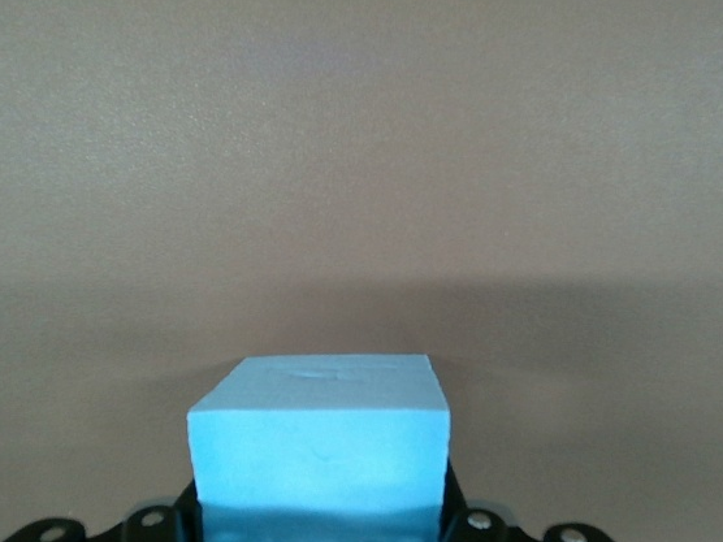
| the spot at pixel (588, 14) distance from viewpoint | 0.161 m |
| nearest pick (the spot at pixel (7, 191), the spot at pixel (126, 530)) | the spot at pixel (126, 530) |
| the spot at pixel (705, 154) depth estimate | 0.166 m |
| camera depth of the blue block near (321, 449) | 0.113 m |
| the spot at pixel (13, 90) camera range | 0.160 m |
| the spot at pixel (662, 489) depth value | 0.176 m |
